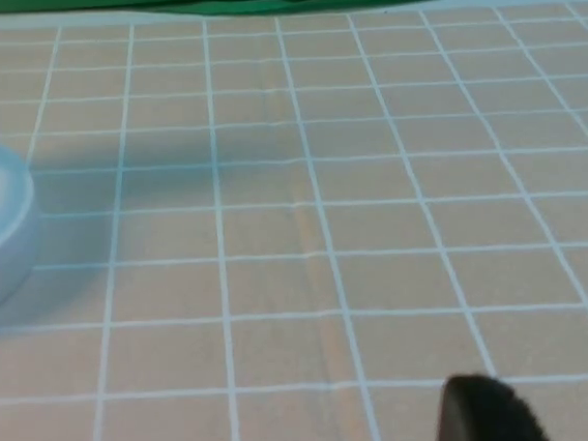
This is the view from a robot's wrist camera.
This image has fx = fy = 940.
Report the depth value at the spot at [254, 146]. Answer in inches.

The spot at [254, 146] sits about 18.9 in away.

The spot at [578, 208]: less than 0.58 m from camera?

Yep.

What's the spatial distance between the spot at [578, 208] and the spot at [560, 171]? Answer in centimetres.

About 3.1 cm, straight-line.

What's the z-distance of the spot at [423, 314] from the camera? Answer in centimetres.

37.9 cm, roughly.

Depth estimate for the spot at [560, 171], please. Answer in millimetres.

Maybe 466 mm.

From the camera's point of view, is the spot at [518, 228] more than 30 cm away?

Yep.

